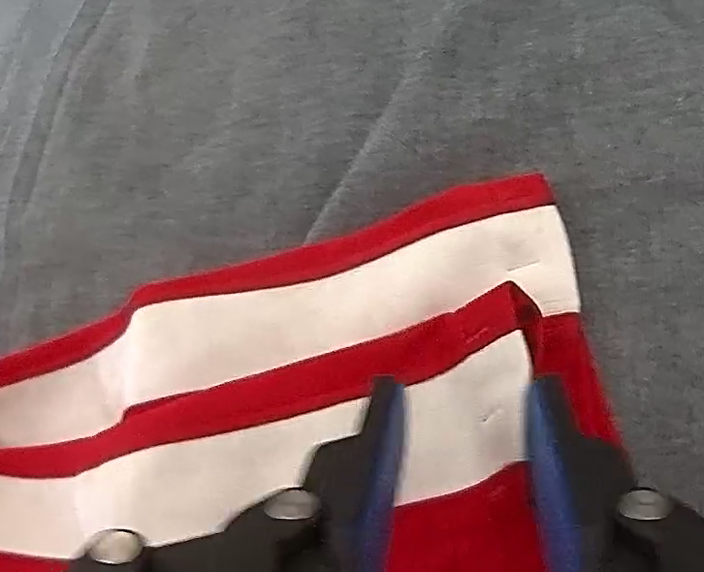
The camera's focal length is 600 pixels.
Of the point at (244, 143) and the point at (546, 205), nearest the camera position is the point at (546, 205).
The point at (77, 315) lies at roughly 20.3 centimeters from the camera.
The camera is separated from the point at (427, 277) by 15.0 centimeters.
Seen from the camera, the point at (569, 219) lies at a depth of 14.8 centimeters.
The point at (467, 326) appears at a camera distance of 14.1 centimeters.
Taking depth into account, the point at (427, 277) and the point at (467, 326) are 1.7 centimeters apart.
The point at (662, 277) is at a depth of 13.4 centimeters.
